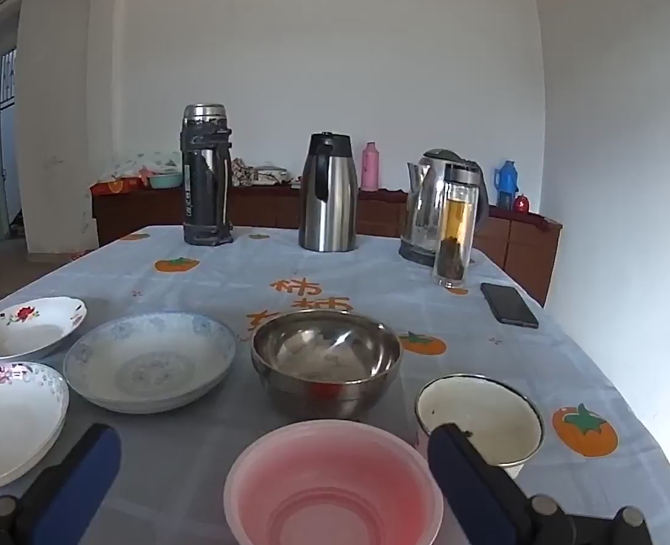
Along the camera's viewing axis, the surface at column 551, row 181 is 244 cm out.
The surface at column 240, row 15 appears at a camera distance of 241 cm.
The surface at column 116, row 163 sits 270 cm from the camera.
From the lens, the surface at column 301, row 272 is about 66 cm away.
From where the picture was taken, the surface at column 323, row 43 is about 246 cm away.
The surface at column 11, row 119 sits 387 cm from the camera.
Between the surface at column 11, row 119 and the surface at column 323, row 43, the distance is 519 cm.
